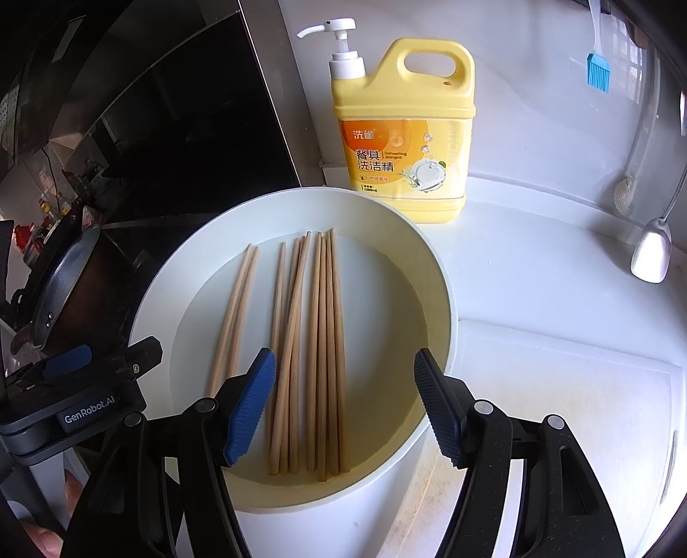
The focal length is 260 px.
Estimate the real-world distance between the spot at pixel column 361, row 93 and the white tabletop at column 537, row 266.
264 mm.
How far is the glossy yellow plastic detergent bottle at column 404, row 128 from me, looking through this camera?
207 mm.
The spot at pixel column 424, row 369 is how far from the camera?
98 mm.
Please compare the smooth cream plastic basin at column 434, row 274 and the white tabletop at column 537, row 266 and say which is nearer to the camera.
The smooth cream plastic basin.
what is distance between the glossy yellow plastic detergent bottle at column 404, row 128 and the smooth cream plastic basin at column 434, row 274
141 mm.
